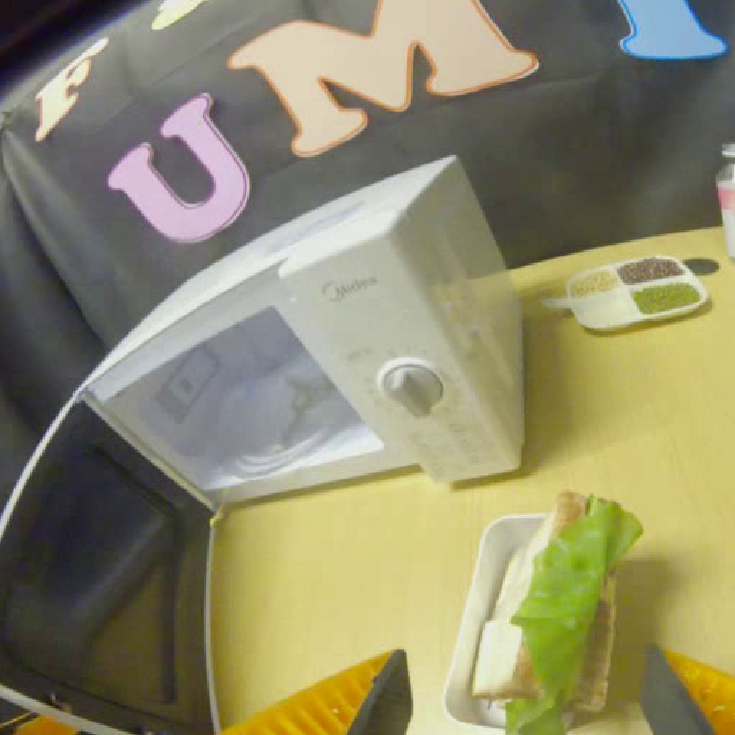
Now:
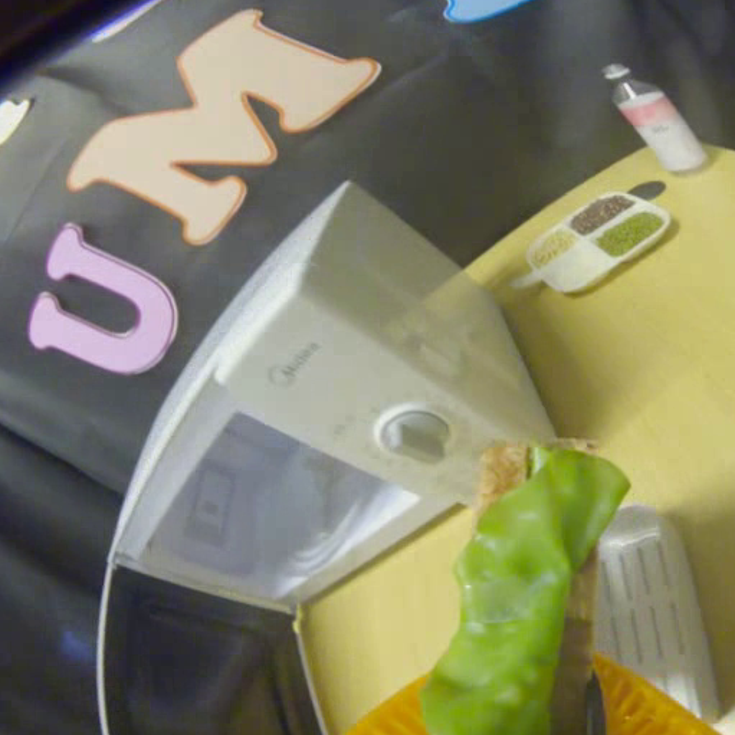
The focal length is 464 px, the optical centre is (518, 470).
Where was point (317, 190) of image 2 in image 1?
[424, 152]
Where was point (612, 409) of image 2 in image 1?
[579, 436]
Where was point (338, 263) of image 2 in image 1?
[422, 221]
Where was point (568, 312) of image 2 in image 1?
[579, 343]
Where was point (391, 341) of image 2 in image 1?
[434, 302]
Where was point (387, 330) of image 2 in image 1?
[433, 291]
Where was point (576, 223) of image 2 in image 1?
[623, 271]
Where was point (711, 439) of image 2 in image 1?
[650, 486]
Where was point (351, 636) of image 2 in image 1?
[263, 551]
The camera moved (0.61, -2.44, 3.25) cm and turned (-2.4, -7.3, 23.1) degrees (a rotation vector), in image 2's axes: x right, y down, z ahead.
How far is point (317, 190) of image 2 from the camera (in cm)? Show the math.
Same point in image 1: (424, 152)
Lens distortion: too large to triangulate
Estimated depth ≈ 45.7 cm
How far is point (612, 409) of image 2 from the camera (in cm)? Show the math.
Same point in image 1: (579, 436)
Lens distortion: too large to triangulate
Estimated depth ≈ 34.4 cm
